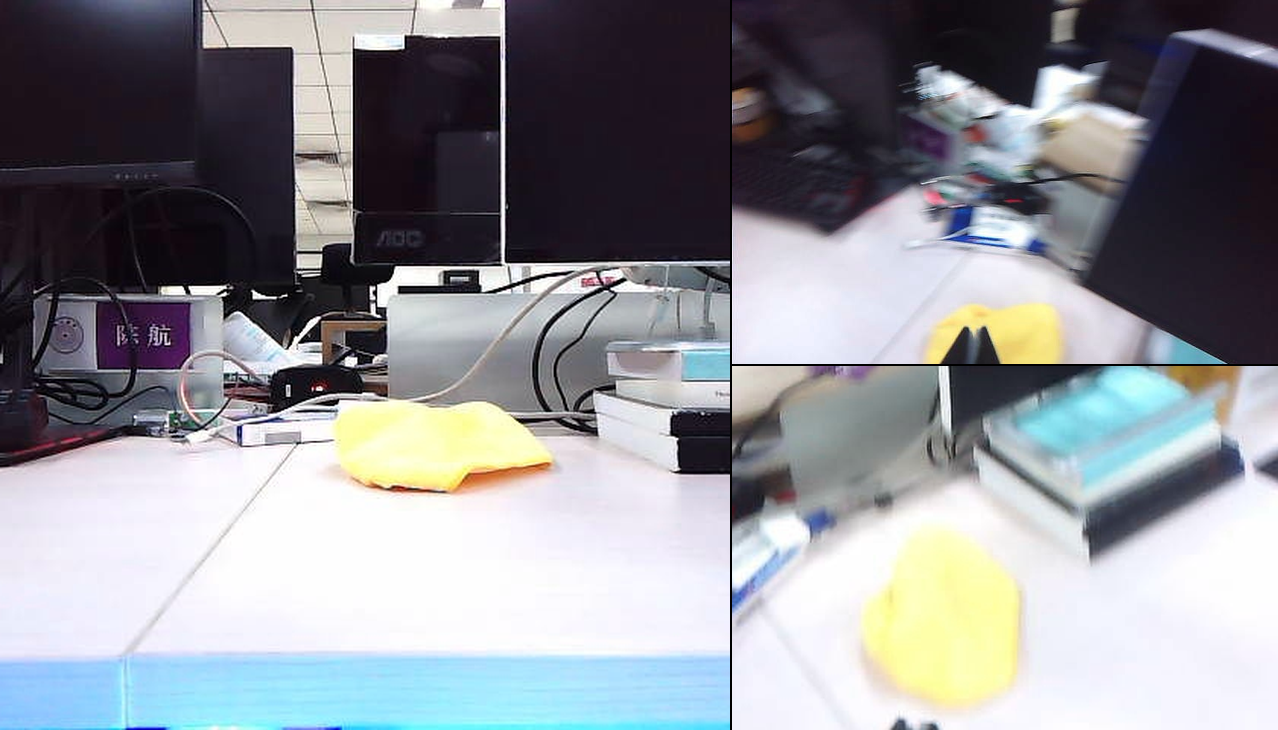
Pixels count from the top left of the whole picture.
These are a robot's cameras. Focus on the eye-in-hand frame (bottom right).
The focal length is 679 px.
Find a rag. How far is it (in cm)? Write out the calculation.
Pixel: (944, 621)
Edges: (887, 585), (1018, 667)
Span in the image = sqrt((1018 - 887)**2 + (667 - 585)**2) = 155 px
Actual span ~ 15.7 cm
Distance = focal length * actual span / span in the image = 679 * 15.7 / 155 = 68.8 cm
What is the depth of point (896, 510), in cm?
87.4
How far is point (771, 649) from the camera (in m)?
0.688
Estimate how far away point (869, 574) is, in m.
0.775
